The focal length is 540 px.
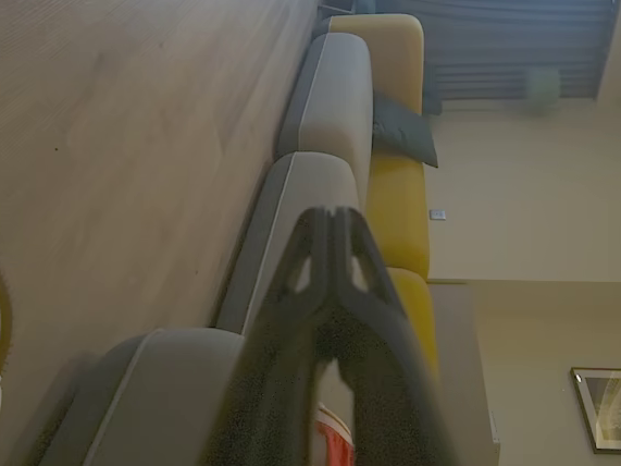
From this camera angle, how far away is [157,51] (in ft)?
3.634

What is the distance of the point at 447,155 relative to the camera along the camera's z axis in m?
3.543

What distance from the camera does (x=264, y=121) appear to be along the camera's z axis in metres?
2.018

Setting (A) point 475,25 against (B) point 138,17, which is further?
(A) point 475,25

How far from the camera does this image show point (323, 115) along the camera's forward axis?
7.138ft

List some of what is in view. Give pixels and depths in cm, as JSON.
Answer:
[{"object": "seat", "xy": [132, 436], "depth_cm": 73.3}]

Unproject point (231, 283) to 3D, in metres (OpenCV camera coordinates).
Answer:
(-0.229, 0.140, 1.578)

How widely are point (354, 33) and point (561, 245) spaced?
1714mm

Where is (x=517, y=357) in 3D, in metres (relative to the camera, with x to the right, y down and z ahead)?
(1.099, 0.661, 2.876)

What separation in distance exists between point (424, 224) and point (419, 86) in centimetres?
101.2

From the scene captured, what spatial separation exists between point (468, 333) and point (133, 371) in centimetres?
198.5

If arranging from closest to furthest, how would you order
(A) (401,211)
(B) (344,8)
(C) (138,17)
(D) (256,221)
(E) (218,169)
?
(C) (138,17), (E) (218,169), (D) (256,221), (A) (401,211), (B) (344,8)

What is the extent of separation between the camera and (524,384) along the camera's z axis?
2.775 m

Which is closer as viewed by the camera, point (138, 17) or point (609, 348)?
point (138, 17)

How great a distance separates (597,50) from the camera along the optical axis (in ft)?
12.720

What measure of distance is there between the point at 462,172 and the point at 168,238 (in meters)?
2.596

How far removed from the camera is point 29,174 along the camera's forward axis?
0.751m

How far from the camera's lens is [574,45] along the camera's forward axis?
3853 millimetres
